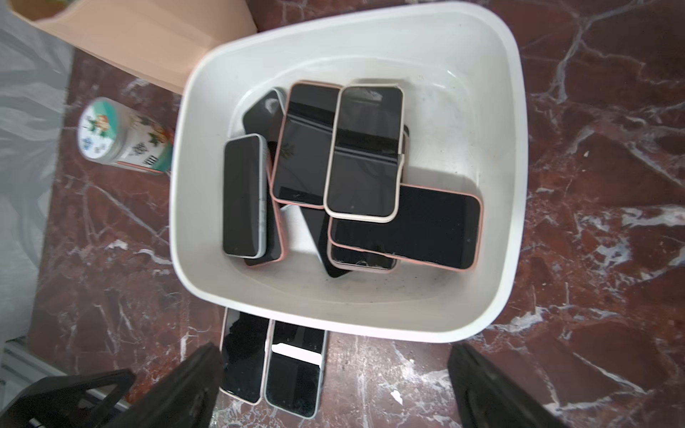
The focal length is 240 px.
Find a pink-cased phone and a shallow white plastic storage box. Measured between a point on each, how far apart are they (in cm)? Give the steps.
Pink-cased phone: at (336, 244), depth: about 26.0 cm
Shallow white plastic storage box: at (443, 48), depth: about 24.5 cm
Gap in the image plane: about 21.8 cm
Depth gap = 26.0 - 24.5 = 1.5 cm
Distance = sqrt(gap in the image plane^2 + depth gap^2) = sqrt(21.8^2 + 1.5^2) = 21.9 cm
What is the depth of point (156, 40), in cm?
24.5
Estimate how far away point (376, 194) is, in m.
0.247
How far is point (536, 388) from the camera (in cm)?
24.2
